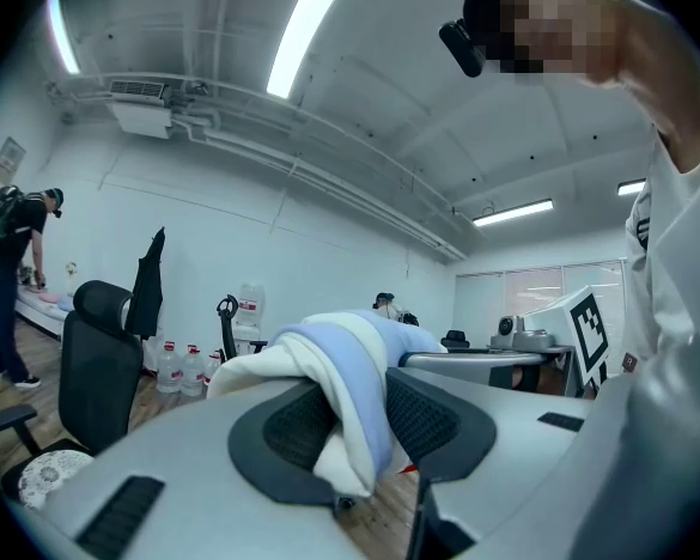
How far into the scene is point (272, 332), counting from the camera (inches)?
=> Point (272, 332) sits about 80 inches away.
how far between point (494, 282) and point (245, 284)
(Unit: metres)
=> I'd say 4.00 metres.
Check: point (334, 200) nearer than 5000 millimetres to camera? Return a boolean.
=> true
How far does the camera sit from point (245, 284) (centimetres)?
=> Roughly 191 centimetres from the viewpoint.
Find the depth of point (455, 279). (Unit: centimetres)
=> I'd estimate 359 centimetres.
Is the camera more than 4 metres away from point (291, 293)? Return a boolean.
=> false
